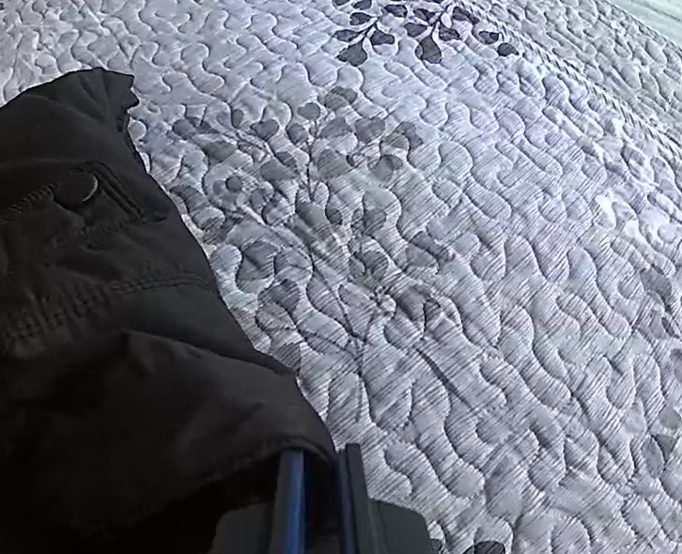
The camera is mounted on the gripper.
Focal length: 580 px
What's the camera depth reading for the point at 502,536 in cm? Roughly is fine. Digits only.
24

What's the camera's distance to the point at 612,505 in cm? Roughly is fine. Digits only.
24

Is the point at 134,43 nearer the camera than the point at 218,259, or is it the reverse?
point at 218,259

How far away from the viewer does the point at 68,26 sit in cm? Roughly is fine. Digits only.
43

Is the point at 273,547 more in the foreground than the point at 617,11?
yes

